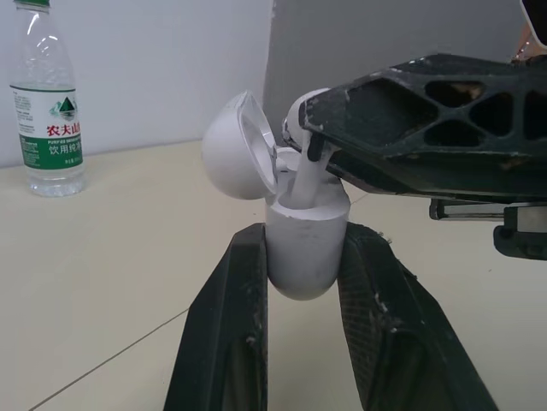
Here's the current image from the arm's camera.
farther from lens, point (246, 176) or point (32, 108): point (32, 108)
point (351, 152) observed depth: 6.6cm
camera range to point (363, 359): 6.9cm
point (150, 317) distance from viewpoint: 24.2cm
